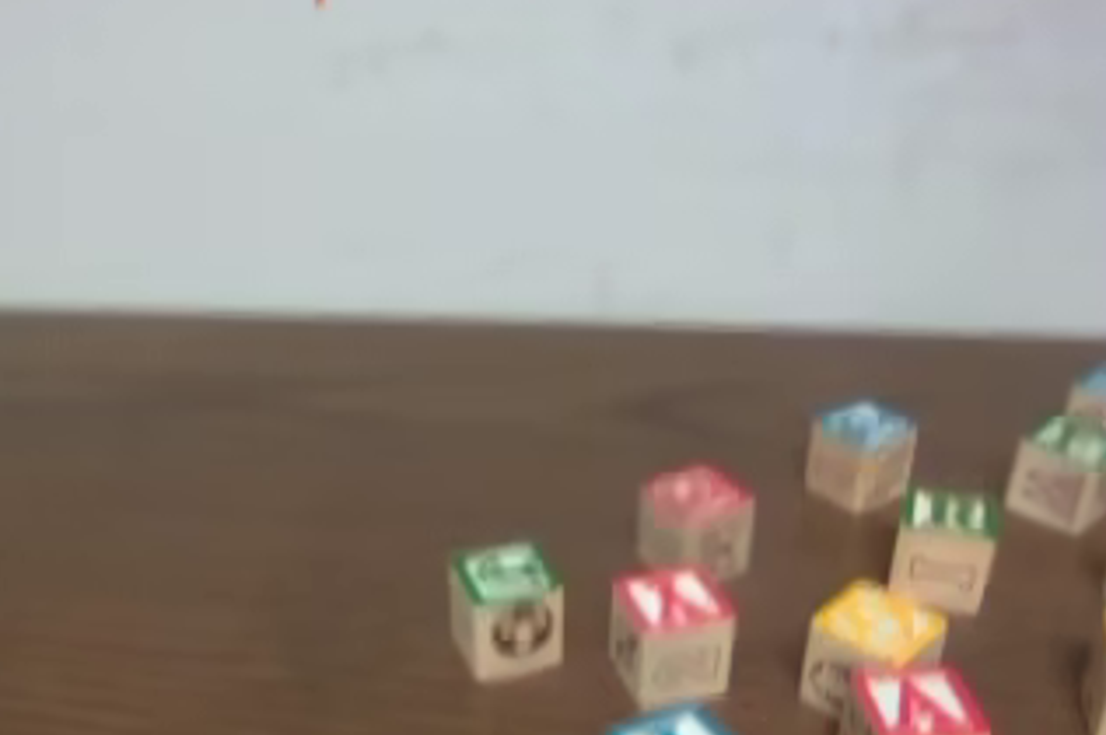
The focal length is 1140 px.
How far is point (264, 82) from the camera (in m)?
0.575
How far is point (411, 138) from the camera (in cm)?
57.7
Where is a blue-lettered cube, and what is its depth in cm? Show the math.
Position in the image: (862, 435)
Endpoints: (847, 509), (873, 404)
Apparent span = √((873 - 847)² + (509 - 404)²) = 108 px
Actual span ≈ 4.2 cm
Depth = focal length · actual span / apparent span = 1140 · 4.2 / 108 = 44.3 cm
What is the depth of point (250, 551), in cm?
44.0
